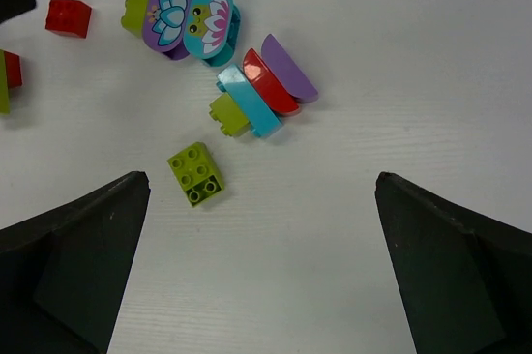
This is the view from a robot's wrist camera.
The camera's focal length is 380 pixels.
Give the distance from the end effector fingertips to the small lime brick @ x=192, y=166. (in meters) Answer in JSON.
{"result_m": 0.183}
